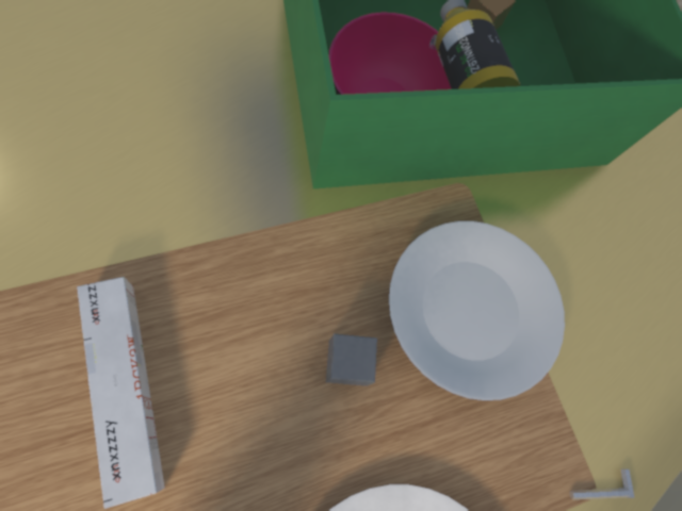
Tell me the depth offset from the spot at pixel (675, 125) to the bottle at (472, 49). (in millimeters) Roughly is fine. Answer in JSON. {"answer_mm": -190}
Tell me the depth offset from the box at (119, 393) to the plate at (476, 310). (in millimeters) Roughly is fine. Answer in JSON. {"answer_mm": 112}
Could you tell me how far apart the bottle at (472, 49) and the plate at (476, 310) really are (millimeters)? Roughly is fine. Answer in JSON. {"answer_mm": 282}
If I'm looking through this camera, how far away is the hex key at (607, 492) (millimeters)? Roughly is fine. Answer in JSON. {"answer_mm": 514}
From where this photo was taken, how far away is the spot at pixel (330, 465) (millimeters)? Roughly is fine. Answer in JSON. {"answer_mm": 492}
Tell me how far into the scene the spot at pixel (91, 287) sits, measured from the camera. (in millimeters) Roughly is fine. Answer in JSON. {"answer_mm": 479}
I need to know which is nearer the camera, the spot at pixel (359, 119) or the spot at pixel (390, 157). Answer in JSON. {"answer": "spot at pixel (359, 119)"}
